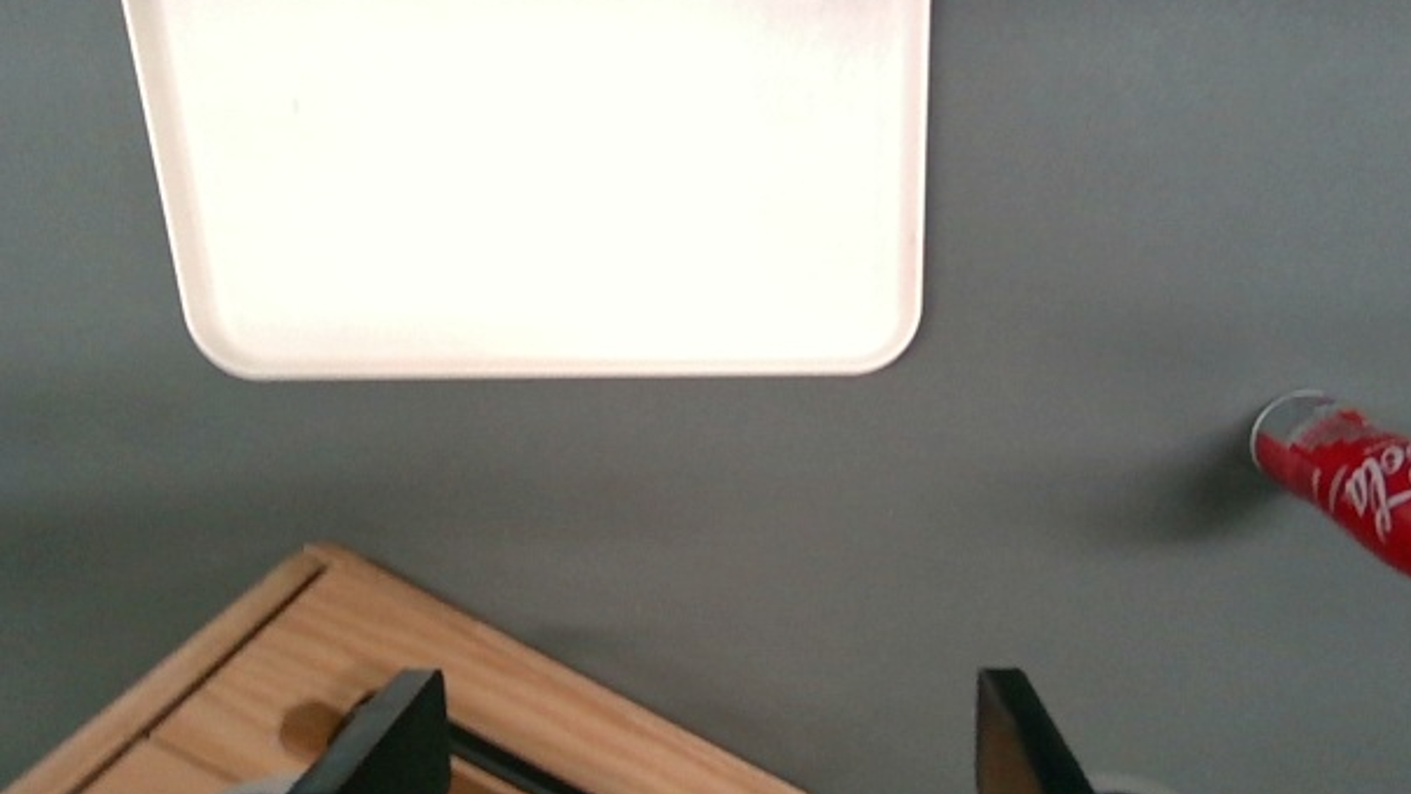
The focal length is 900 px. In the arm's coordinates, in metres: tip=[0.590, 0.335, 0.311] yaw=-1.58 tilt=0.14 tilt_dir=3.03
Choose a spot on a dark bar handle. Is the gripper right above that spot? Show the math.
Dark bar handle: pixel (526, 776)
Spot straight below the gripper: (750, 319)
Gap right in the picture ≈ -0.099 m
Gap up in the picture ≈ -0.179 m
Picture right, in the arm's axes = (cos(yaw), sin(yaw)) = (cos(-1.58), sin(-1.58)) = (-0.009, -1.000)
Picture up, in the arm's axes = (-sin(yaw), cos(yaw)) = (1.000, -0.009)
Move = gap right × picture right + gap up × picture up = -0.099 × (-0.009, -1.000) + (-0.179) × (1.000, -0.009) = (-0.178, 0.101) m
Target = tip + move = (0.590, 0.335) + (-0.178, 0.101) = (0.412, 0.436) m
Distance to move = √((-0.178)² + 0.101²) = 0.205 m
Lined up (within 0.02 m)? 0.205 ≥ 0.02, so no
